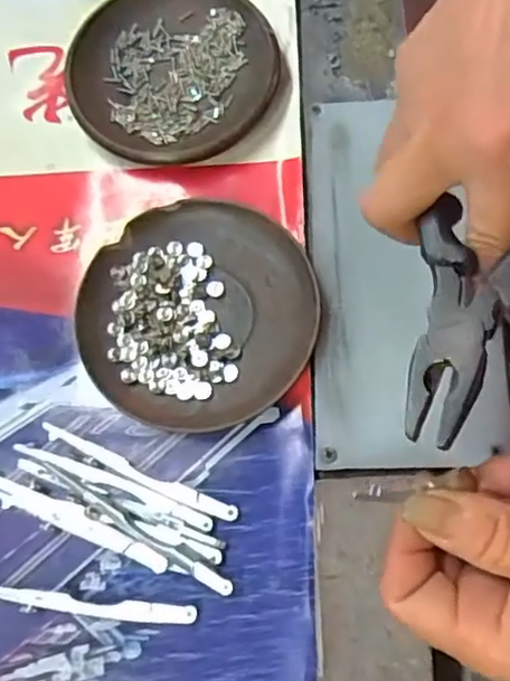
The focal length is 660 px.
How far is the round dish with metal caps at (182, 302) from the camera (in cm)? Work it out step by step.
Opposite edges: (73, 315), (322, 315)
Actual size ≈ 12.4 cm
Size in the image = 322 - 73 = 249 px
Distance from the camera = focal length × actual size / size in the image = 660 × 12.4 / 249 = 32.9 cm
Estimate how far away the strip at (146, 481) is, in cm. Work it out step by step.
Opposite edges: (44, 429), (237, 518)
Actual size ≈ 10.1 cm
Size in the image = √((237 - 44)² + (518 - 429)²) = 213 px
Distance from the camera = focal length × actual size / size in the image = 660 × 10.1 / 213 = 31.3 cm
